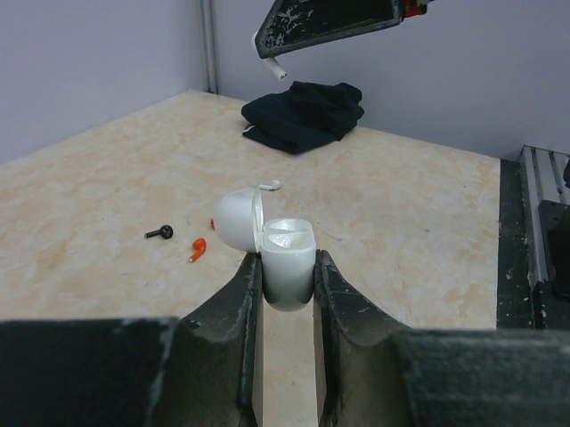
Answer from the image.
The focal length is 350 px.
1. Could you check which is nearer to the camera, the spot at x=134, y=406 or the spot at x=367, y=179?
The spot at x=134, y=406 is closer to the camera.
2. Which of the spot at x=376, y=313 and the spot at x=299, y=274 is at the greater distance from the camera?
The spot at x=299, y=274 is farther.
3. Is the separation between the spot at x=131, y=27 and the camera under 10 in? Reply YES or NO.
NO
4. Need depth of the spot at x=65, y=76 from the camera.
Estimated at 23.0 in.
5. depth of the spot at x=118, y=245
The camera is 15.8 in from the spot at x=118, y=245.
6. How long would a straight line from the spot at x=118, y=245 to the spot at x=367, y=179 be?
Around 14.3 in.
